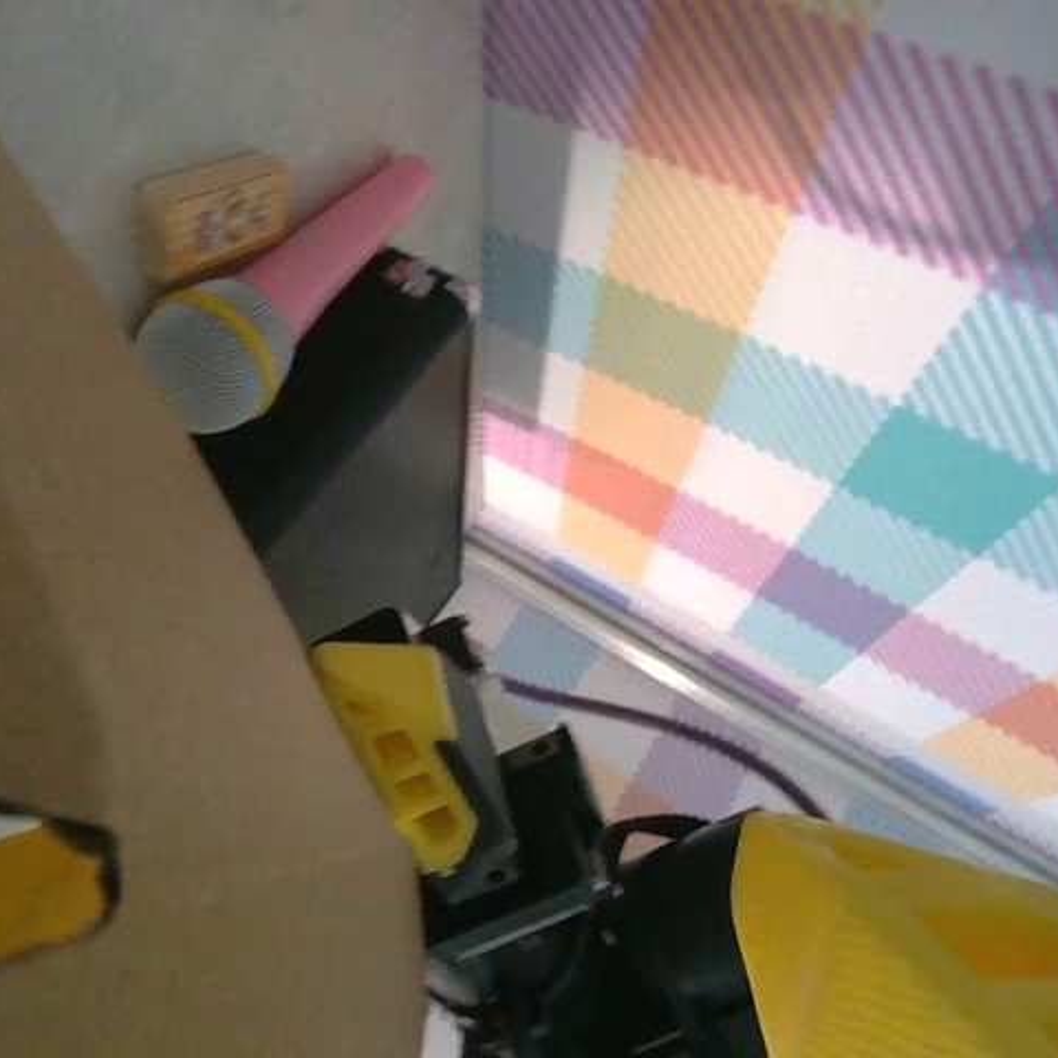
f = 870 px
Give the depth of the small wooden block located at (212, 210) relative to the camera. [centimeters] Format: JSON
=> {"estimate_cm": 29.1}
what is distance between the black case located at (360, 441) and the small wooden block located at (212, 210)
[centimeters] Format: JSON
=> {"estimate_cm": 10.8}
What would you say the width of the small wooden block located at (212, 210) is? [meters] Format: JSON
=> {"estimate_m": 0.033}
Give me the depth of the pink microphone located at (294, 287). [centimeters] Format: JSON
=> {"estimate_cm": 32.4}
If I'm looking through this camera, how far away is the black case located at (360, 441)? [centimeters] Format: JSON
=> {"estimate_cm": 35.8}
